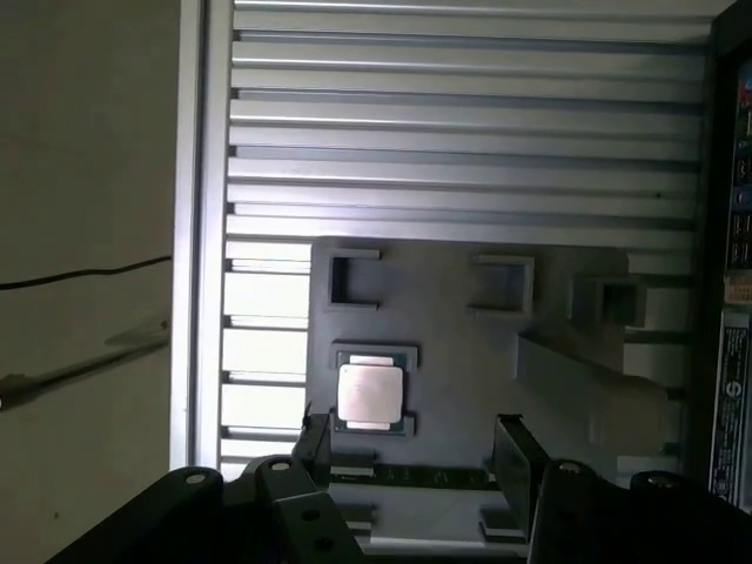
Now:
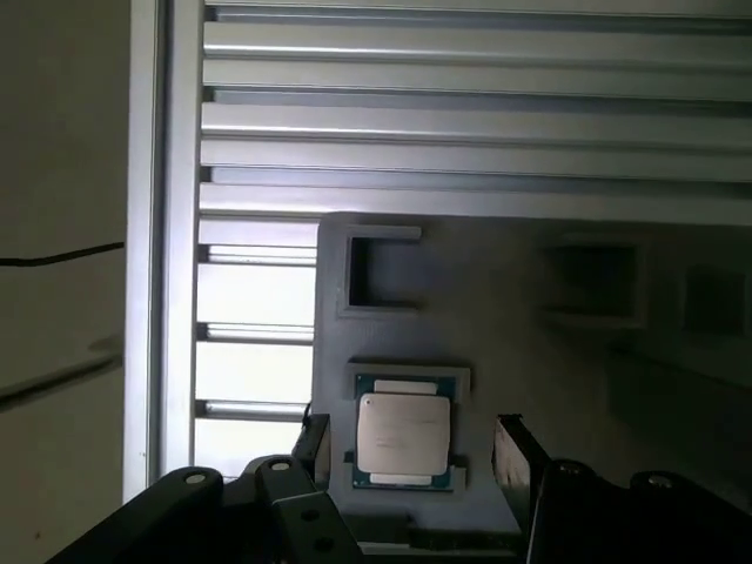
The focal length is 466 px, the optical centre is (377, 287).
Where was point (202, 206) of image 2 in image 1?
[228, 231]
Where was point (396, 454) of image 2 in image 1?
[365, 407]
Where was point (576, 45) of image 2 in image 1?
[495, 117]
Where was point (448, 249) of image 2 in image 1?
[403, 263]
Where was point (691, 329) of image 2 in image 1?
[576, 320]
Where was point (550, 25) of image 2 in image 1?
[477, 102]
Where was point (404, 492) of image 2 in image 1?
[372, 436]
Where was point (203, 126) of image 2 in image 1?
[229, 174]
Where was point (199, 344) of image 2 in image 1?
[225, 331]
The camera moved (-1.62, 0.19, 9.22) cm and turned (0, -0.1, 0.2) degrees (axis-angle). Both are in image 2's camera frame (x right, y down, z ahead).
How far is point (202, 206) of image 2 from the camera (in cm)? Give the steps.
Same point in image 1: (228, 231)
Lens distortion: small
Without the rotation = (228, 231) rotated by (0, 0.1, -0.2) degrees = (229, 232)
Parallax in x = 229 - 202 = 27 px
Pixels from centre = 229 - 377 = -148 px
Depth = (focal length * move right - pixels from centre * move ahead) / parallax = (466 * (-1.62) - (-148) * 9.22) / 27 = (-754.92 - (-1364.56)) / 27 = 609.64 / 27 = 22.6 cm
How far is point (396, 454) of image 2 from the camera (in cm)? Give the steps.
Same point in image 1: (365, 407)
Lens distortion: small
Without the rotation = (365, 407) rotated by (0, 0.1, -0.2) degrees = (366, 407)
Parallax in y = 407 - 454 = -47 px
Pixels from centre = 407 - 287 = 120 px
Depth = (focal length * move down - pixels from centre * move ahead) / parallax = (466 * 0.19 - 120 * 9.22) / (-47) = (88.54 - 1106.4) / (-47) = -1017.86 / (-47) = 21.7 cm
